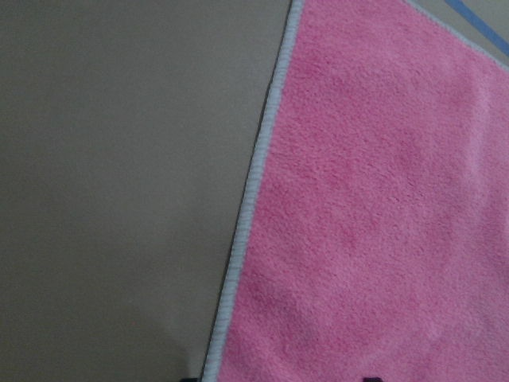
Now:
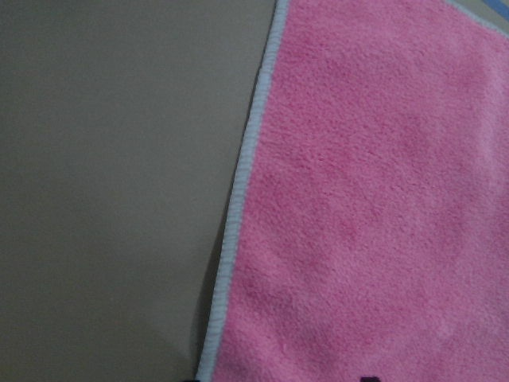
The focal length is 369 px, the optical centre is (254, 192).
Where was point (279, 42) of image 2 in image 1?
[289, 59]
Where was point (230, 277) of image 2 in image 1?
[237, 281]
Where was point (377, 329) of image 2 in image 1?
[373, 331]
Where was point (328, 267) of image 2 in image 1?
[331, 272]
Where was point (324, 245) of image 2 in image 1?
[326, 252]
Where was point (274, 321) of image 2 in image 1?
[280, 324]
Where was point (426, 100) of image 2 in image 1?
[421, 117]
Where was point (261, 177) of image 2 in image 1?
[270, 187]
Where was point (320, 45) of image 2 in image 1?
[327, 63]
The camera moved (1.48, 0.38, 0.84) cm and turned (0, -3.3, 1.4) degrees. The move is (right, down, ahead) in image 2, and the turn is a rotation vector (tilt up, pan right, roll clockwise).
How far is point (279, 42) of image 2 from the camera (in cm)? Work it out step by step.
Same point in image 1: (289, 59)
Lens distortion: small
Without the rotation = (289, 59) rotated by (0, 3.3, -1.4) degrees = (307, 57)
Shift in x = 307 - 279 = 28 px
Pixels from centre = 307 - 254 = 53 px
Depth = (focal length * move right - pixels from centre * move ahead) / shift = (369 * 1.48 - 53 * 0.84) / 28 = (546.12 - 44.52) / 28 = 501.6 / 28 = 17.9 cm
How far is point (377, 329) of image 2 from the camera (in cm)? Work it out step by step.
Same point in image 1: (373, 331)
Lens distortion: small
Without the rotation = (373, 331) rotated by (0, 3.3, -1.4) degrees = (400, 331)
Shift in x = 400 - 377 = 23 px
Pixels from centre = 400 - 254 = 146 px
Depth = (focal length * move right - pixels from centre * move ahead) / shift = (369 * 1.48 - 146 * 0.84) / 23 = (546.12 - 122.64) / 23 = 423.48 / 23 = 18.4 cm
